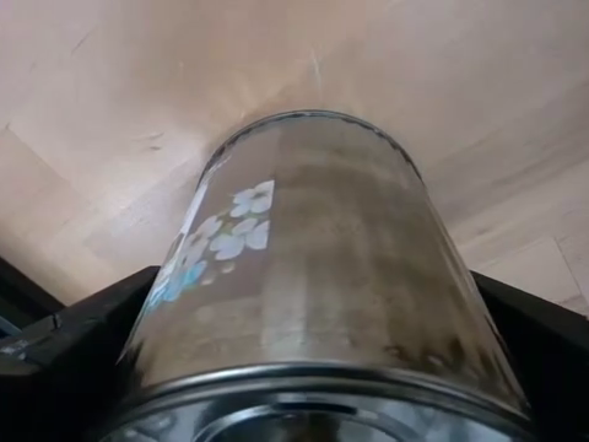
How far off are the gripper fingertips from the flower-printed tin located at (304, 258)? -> 3.9 centimeters
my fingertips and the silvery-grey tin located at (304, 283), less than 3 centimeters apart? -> No
